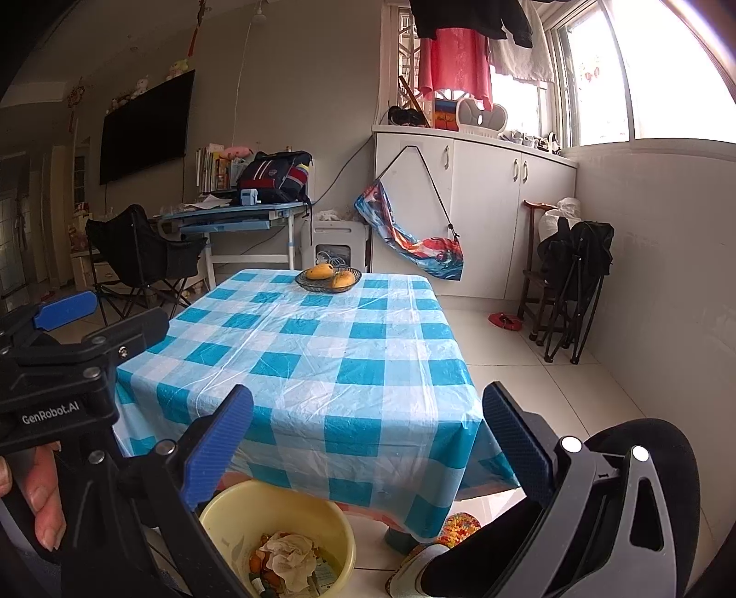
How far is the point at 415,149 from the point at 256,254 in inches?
44.98

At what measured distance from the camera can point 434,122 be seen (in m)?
1.460

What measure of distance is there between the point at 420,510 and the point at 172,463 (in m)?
0.308

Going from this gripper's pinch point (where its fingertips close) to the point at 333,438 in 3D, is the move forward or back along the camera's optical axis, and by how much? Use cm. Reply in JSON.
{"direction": "forward", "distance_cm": 12.8}

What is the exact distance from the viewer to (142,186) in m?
1.564

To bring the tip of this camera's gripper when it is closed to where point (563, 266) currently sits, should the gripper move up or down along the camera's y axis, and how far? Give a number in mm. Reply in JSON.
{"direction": "up", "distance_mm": 211}

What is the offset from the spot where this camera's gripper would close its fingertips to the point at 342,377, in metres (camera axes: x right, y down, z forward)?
(-0.030, 0.043, 0.191)

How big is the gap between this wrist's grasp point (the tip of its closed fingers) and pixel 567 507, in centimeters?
9.9

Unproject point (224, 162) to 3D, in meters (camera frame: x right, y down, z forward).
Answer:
(-0.878, -0.894, 1.406)

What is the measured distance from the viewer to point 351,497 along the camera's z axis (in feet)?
1.002

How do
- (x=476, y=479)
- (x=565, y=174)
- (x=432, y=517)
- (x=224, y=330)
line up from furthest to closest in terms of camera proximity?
(x=565, y=174), (x=224, y=330), (x=476, y=479), (x=432, y=517)

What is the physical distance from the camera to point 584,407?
0.782 m

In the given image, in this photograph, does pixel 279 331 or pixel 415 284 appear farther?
pixel 415 284

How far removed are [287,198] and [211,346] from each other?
103.5cm

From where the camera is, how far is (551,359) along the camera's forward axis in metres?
1.069

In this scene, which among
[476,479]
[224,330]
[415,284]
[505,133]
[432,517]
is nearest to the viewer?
[432,517]

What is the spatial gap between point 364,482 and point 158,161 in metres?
2.323

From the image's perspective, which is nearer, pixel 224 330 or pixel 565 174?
pixel 224 330

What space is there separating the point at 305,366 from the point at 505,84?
7.000ft

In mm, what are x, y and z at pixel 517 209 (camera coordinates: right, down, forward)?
(807, -538, 1313)

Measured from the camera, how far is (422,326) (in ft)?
1.454

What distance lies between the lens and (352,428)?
0.831ft

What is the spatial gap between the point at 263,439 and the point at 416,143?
4.609ft

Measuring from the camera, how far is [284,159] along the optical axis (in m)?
1.205

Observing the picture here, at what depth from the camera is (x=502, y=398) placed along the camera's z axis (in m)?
0.092

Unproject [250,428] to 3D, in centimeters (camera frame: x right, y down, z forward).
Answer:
(-12.4, 12.6, 26.0)
